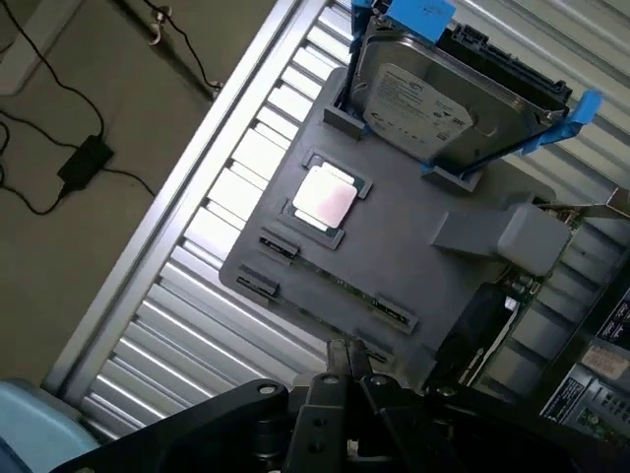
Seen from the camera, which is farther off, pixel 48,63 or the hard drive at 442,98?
pixel 48,63
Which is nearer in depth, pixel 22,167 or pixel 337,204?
pixel 337,204
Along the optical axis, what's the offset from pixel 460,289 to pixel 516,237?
around -0.138 metres
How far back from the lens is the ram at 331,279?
around 0.325 metres
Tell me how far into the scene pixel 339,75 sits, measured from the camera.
around 0.320 metres
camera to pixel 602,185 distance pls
around 0.328 metres
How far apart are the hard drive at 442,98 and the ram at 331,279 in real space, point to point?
around 0.171 metres
